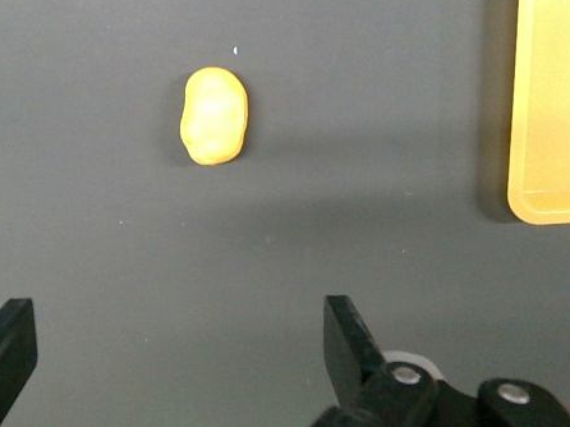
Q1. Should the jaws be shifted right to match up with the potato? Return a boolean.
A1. True

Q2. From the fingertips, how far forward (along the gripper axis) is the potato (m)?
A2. Along the tool axis, the potato sits beyond the tool tip by 0.297 m.

